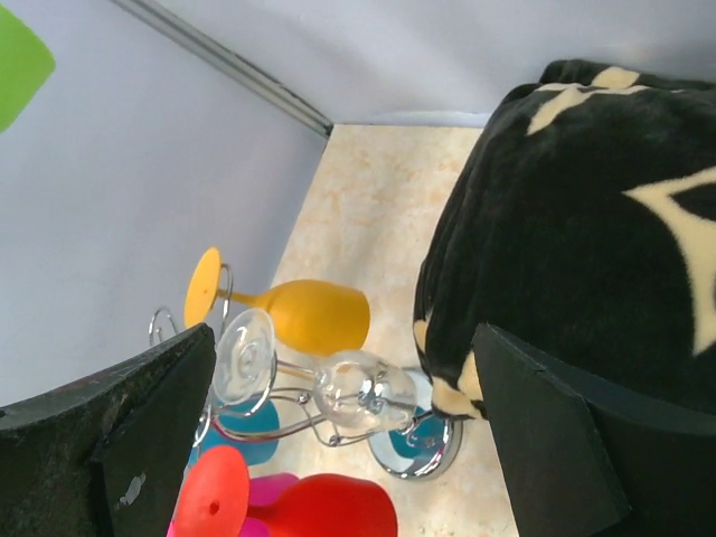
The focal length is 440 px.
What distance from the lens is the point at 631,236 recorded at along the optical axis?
279mm

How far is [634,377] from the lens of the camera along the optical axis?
271 millimetres

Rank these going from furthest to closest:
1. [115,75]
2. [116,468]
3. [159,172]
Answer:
[159,172] → [115,75] → [116,468]

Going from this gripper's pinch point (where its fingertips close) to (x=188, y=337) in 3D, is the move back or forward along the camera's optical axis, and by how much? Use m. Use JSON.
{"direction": "back", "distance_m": 0.022}

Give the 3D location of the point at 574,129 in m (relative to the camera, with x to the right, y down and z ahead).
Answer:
(0.171, -0.113, 0.343)

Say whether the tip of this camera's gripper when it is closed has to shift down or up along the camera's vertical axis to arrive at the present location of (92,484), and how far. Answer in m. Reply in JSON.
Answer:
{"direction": "down", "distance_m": 0.018}

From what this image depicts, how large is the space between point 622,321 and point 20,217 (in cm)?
79.6

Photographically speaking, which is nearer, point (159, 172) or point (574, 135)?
point (574, 135)

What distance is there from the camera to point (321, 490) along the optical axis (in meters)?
0.345

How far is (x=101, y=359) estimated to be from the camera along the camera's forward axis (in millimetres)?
790

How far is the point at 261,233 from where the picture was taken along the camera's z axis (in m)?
0.924

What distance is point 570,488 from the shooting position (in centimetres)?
8.7

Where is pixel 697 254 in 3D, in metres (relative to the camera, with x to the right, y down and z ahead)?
(0.195, -0.010, 0.249)

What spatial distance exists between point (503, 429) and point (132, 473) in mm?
94

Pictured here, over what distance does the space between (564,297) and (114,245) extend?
725mm

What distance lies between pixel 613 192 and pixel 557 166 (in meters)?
0.050

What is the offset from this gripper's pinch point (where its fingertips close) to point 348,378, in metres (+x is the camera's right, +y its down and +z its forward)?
(-0.004, 0.068, 0.213)

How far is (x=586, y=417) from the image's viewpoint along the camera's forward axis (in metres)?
0.081

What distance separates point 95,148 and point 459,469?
724mm

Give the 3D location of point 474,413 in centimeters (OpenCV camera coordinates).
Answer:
(11.7, 14.1, 43.5)

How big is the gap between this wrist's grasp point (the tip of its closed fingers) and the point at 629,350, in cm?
21.6

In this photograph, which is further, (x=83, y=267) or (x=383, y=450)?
(x=83, y=267)

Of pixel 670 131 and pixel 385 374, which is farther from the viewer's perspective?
pixel 385 374

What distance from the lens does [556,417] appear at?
9.2 cm

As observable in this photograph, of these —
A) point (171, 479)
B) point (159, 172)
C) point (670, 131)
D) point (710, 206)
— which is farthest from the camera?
point (159, 172)

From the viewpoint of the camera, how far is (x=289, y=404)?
770 mm

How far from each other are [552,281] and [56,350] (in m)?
0.792
